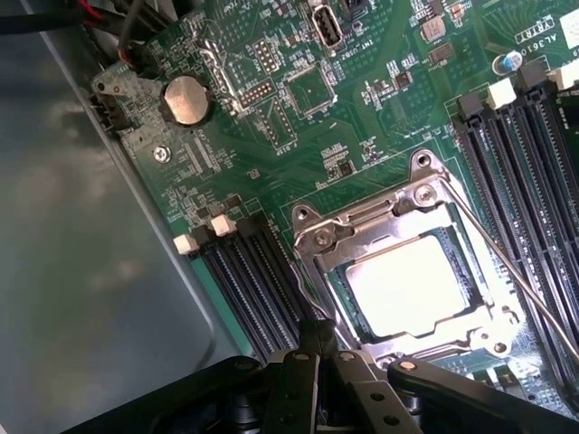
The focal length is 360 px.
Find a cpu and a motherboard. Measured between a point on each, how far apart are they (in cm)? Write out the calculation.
Cpu: at (412, 287), depth ≈ 15.4 cm
Motherboard: at (362, 118), depth ≈ 14.6 cm
Difference across the image ≈ 7.5 cm
Depth difference = 15.4 − 14.6 = 0.8 cm
Total distance = √(difference across the image² + depth difference²) = √(7.5² + 0.8²) = 7.5 cm
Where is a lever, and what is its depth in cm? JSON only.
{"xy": [516, 276], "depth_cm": 13.0}
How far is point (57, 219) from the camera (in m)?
0.122
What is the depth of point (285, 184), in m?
0.159
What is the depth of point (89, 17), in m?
0.133
